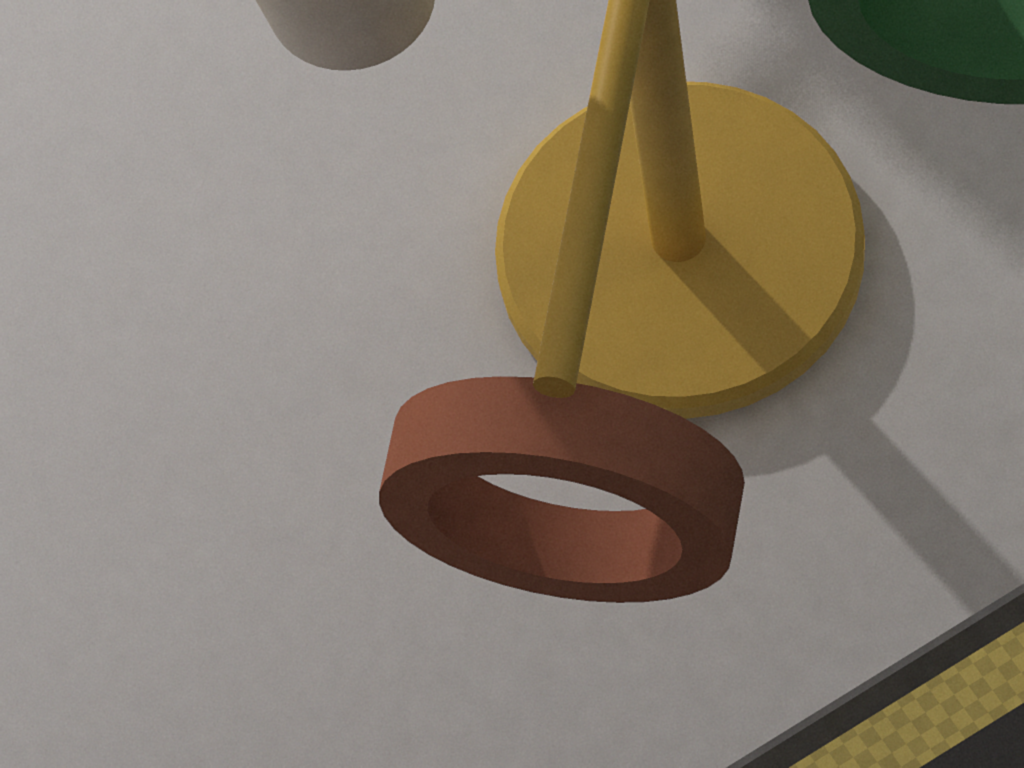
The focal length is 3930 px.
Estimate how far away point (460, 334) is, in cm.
134.4
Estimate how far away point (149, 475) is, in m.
1.33
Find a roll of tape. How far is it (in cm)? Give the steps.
Pixel: (570, 449)
Edges: (387, 457), (737, 521)
Size in pixels = sqrt((737 - 387)^2 + (521 - 457)^2) = 356 px
Actual size ≈ 10.3 cm
Distance from the camera = focal length * actual size / size in pixels = 3930 * 10.3 / 356 = 113.7 cm
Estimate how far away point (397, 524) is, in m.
1.17
